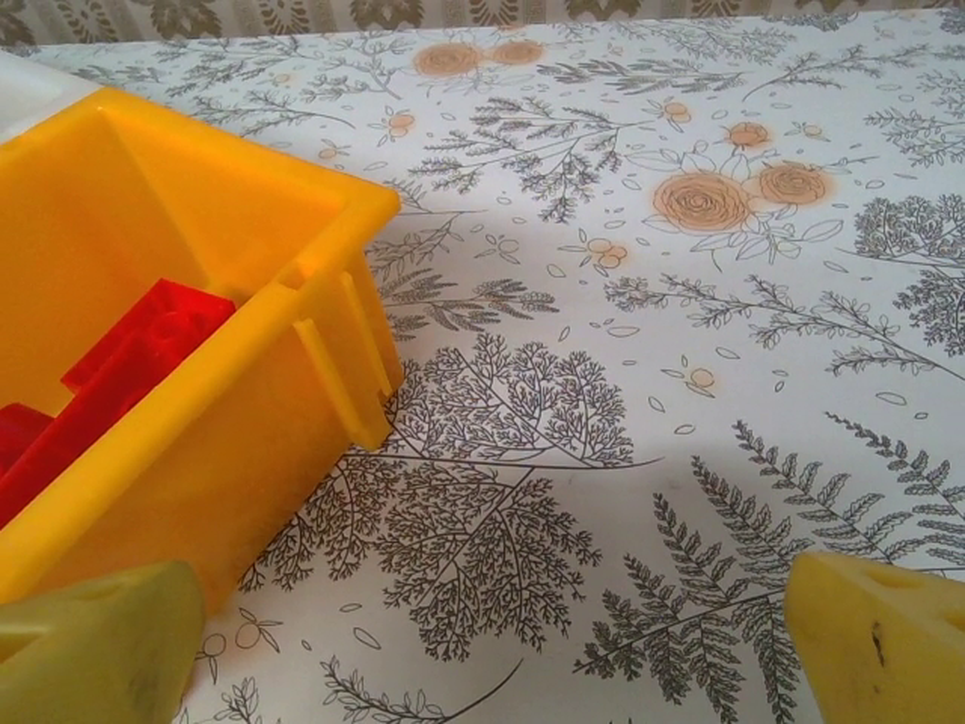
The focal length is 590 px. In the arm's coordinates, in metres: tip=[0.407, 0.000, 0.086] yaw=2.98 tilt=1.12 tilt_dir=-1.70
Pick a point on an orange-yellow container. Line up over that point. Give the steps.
Orange-yellow container: pixel (125, 195)
Where the gripper would land: (514, 677)
Gap right in the image ~ -0.120 m
Gap up in the image ~ 0.134 m
Image right, in the arm's axes = (cos(yaw), sin(yaw)) = (cos(2.98), sin(2.98)) = (-0.987, 0.161)
Image up, in the arm's axes = (-sin(yaw), cos(yaw)) = (-0.161, -0.987)
Move = gap right * image right + gap up * image up = -0.120 * (-0.987, 0.161) + 0.134 * (-0.161, -0.987) = (0.097, -0.152) m
Goal = tip + move = (0.407, 0.000) + (0.097, -0.152) = (0.504, -0.152) m
Distance to move = sqrt(0.097**2 + (-0.152)**2) = 0.180 m
Already lined up (within 0.02 m)? 0.180 >= 0.02, so no
